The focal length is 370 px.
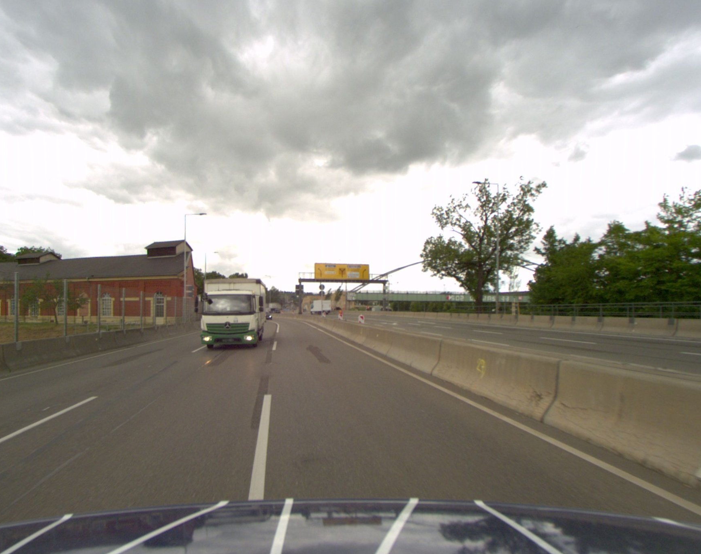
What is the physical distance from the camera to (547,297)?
3145cm

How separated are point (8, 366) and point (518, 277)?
131 feet

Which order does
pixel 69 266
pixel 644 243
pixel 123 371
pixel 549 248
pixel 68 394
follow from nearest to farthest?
pixel 68 394
pixel 123 371
pixel 644 243
pixel 549 248
pixel 69 266

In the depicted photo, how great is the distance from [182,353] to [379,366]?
8.69 metres

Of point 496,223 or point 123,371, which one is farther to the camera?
point 496,223

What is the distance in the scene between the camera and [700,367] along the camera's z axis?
10.6 meters

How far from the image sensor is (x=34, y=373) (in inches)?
367

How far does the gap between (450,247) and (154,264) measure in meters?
38.3

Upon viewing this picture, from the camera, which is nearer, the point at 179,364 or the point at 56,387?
the point at 56,387

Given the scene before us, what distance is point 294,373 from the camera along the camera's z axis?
9373mm

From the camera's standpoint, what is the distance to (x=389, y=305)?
6270 cm

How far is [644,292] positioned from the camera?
80.8 ft

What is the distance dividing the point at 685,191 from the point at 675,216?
1323 millimetres

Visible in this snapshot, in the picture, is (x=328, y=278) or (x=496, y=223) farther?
(x=328, y=278)

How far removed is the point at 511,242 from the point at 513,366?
48.1 meters

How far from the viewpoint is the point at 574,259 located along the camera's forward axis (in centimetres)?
2887

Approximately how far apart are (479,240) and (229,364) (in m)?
40.8

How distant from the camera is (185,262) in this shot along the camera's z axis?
123 ft

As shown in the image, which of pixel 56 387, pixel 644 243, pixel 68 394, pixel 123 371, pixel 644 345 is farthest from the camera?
pixel 644 243

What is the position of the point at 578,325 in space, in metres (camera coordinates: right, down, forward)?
(12.23, 2.84, 22.67)

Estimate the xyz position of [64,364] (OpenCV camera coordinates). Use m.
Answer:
(-10.02, 2.98, 11.16)

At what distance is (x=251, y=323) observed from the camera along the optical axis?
14534mm

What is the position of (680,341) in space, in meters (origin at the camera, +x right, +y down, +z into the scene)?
(12.67, 2.66, 16.76)
